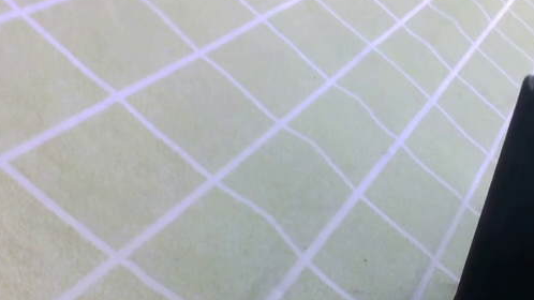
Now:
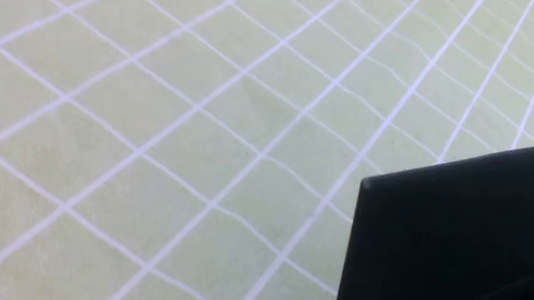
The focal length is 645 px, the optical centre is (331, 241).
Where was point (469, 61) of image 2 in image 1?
[526, 30]
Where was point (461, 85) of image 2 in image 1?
[521, 51]
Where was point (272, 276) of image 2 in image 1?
[349, 213]
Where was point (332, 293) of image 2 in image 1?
[413, 240]
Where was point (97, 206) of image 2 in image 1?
[154, 102]
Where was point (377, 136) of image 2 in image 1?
[446, 85]
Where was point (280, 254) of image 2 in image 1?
[356, 190]
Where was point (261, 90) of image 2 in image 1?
[327, 15]
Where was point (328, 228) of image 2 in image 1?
[404, 171]
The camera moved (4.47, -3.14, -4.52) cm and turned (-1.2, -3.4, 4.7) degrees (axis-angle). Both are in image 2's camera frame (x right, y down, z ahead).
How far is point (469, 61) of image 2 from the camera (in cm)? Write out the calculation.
Match in image 1: (526, 30)
Lens distortion: small
With the camera's turn undone = (526, 30) rotated by (1.2, 3.4, -4.7) degrees = (551, -7)
Disparity in x = 551 - 469 = 82 px
Pixels from centre = 551 - 331 = 220 px
Depth = (focal length × move right - pixels from centre × move ahead) / disparity = (645 × 4.47 - 220 × (-4.52)) / 82 = (2883.15 - (-994.4)) / 82 = 3877.55 / 82 = 47.3 cm
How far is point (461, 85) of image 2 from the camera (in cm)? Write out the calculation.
Match in image 1: (521, 51)
Lens distortion: small
With the camera's turn undone = (521, 51) rotated by (1.2, 3.4, -4.7) degrees = (547, 16)
Disparity in x = 547 - 461 = 86 px
Pixels from centre = 547 - 331 = 216 px
Depth = (focal length × move right - pixels from centre × move ahead) / disparity = (645 × 4.47 - 216 × (-4.52)) / 86 = (2883.15 - (-976.32)) / 86 = 3859.47 / 86 = 44.9 cm
